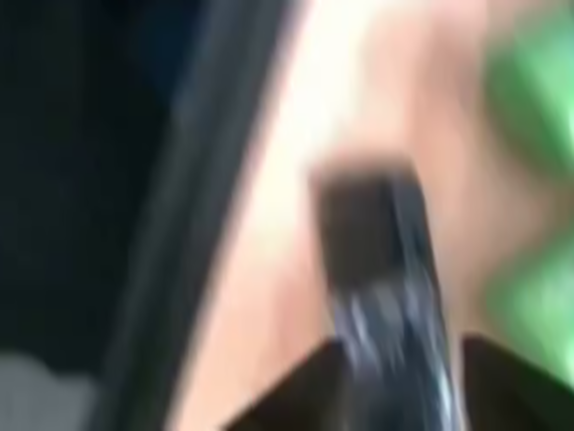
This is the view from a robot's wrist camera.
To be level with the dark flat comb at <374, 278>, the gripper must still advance 0.024 m.
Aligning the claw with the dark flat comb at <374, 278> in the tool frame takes 0.007 m left and 0.006 m up.
